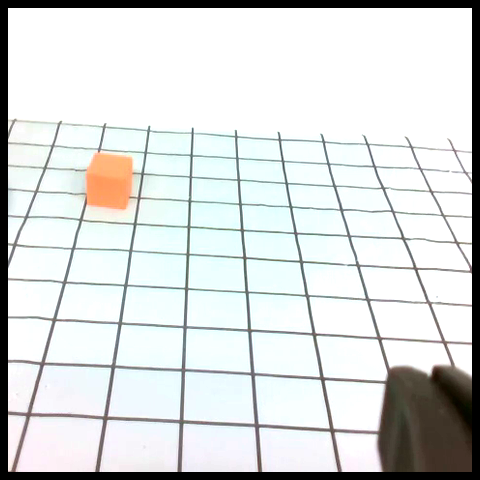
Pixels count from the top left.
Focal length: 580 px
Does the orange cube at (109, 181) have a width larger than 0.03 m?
Yes.
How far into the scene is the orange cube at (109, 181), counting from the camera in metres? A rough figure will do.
0.53
